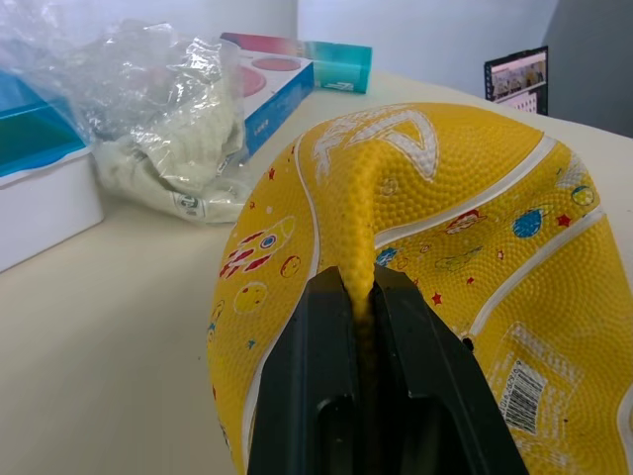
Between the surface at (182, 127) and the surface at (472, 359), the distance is 10.3 in.
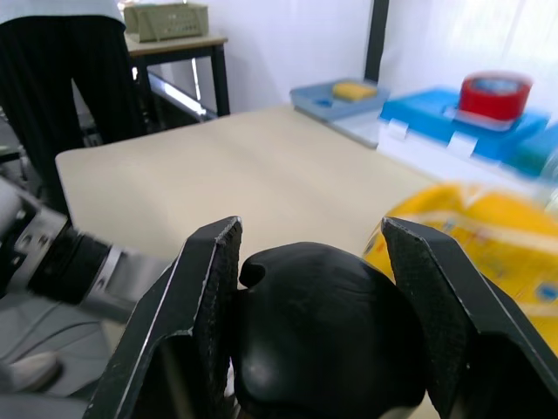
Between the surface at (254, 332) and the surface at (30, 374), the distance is 47.4 in.
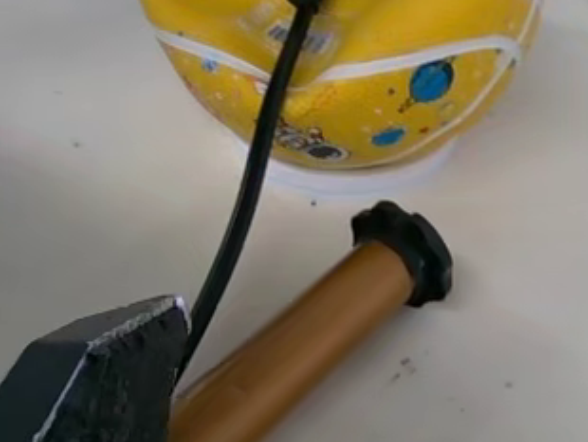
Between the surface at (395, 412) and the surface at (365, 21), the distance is 5.7 in.
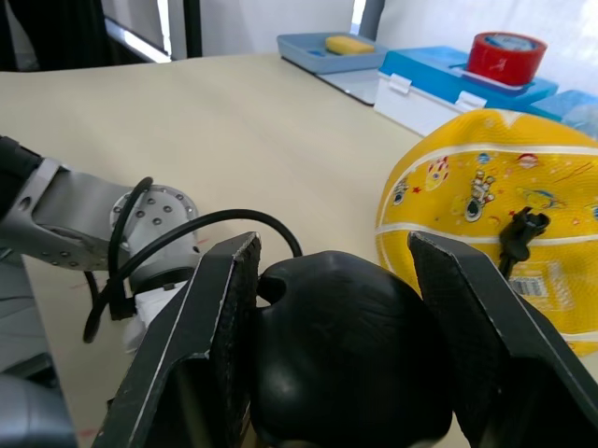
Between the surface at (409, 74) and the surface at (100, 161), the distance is 17.8 in.
